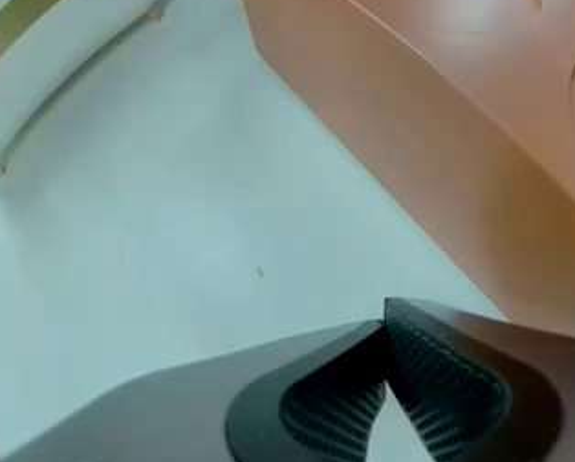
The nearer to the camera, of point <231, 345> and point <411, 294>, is point <411, 294>.
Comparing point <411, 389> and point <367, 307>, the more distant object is point <367, 307>.
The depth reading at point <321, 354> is 8.8 cm.
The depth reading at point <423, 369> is 8.2 cm.
